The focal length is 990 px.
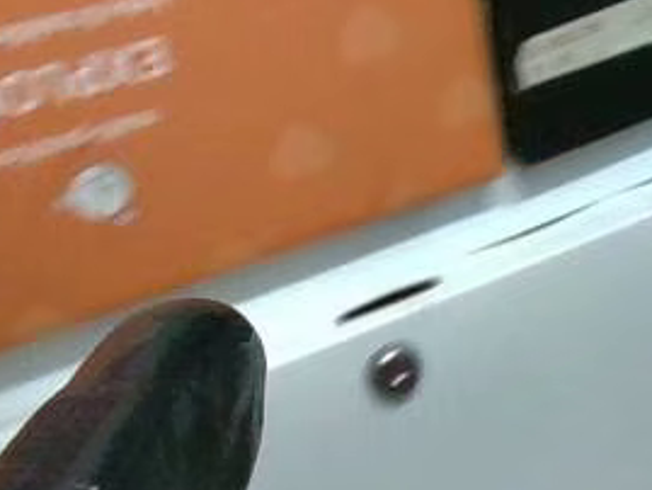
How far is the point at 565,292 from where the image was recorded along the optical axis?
37.3cm

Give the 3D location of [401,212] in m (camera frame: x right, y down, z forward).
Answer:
(0.027, -0.012, 0.357)

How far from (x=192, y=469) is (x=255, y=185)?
0.814 ft

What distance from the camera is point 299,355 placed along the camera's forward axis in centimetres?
33.8

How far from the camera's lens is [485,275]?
14.01 inches

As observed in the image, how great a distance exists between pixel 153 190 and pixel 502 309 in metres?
0.133

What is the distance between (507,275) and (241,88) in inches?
4.63

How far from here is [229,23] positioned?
306mm

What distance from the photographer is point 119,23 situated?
297mm

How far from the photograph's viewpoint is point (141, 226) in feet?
1.049

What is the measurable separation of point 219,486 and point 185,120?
23.1 cm

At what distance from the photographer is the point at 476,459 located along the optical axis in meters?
0.387

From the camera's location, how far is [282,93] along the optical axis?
12.54 inches

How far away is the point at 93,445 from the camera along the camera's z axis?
0.071 m

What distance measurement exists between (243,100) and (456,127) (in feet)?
0.249

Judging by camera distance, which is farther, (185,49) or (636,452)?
(636,452)

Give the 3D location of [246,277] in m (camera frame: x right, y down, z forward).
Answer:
(-0.027, 0.012, 0.350)

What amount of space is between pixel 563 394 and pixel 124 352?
13.03 inches

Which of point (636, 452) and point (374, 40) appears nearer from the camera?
point (374, 40)

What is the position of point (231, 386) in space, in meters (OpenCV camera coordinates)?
(-0.009, 0.013, 0.093)

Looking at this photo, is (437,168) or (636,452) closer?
(437,168)
